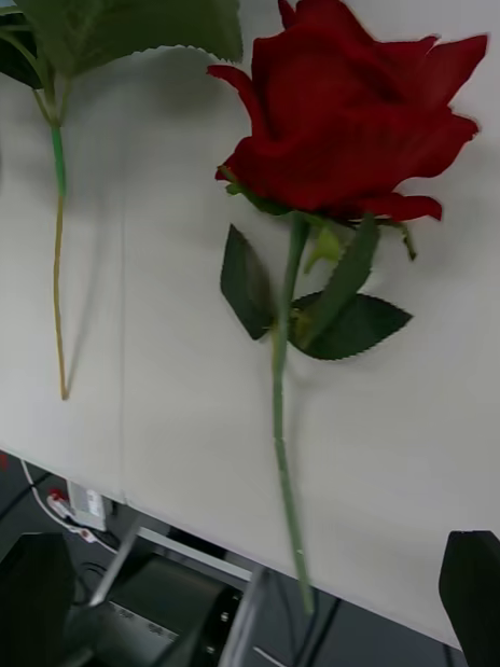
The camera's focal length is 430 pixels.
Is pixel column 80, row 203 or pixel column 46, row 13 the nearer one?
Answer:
Pixel column 46, row 13.
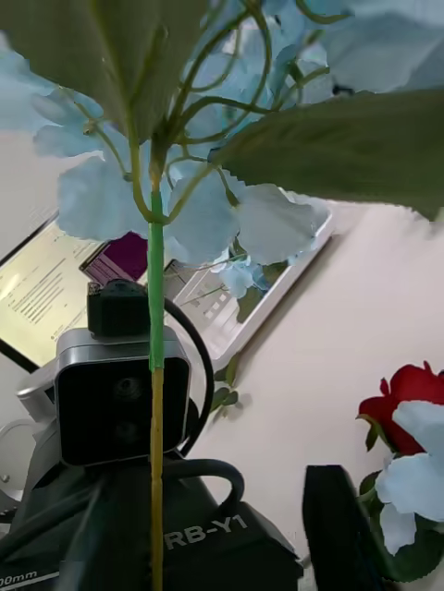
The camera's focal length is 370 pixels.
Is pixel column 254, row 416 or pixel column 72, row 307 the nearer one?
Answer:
Pixel column 254, row 416.
